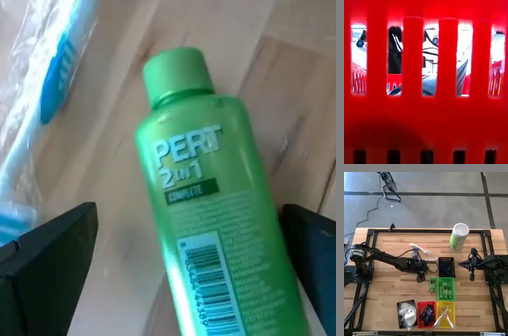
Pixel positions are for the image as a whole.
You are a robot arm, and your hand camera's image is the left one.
1. What's the left/right, up/down, in/out move that gets the jaws onto the green bottle seen at column 212, row 215 in millimeters? Count right and up and forward as positive.
(+4, +14, -20)
